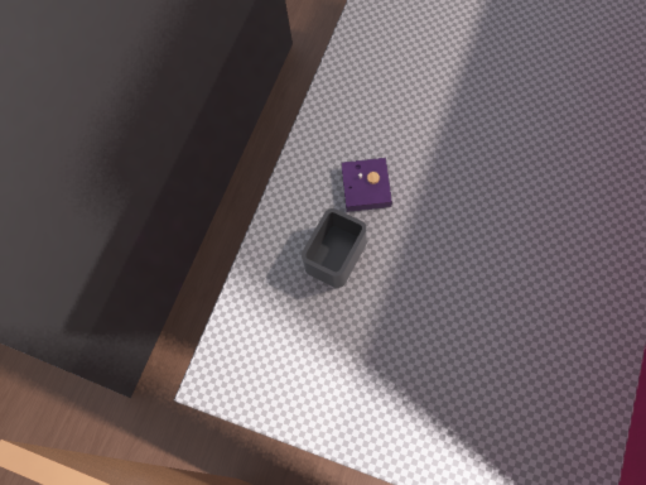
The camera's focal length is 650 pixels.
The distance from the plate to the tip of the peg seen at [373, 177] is 0.6 centimeters.
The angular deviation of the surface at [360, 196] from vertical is 90 degrees.
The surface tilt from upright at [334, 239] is 89 degrees.
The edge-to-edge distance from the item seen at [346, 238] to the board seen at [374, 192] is 2.4 centimeters.
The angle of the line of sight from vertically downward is 22 degrees.
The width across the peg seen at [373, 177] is 1.8 centimeters.
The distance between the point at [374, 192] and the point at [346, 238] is 8.5 centimeters.
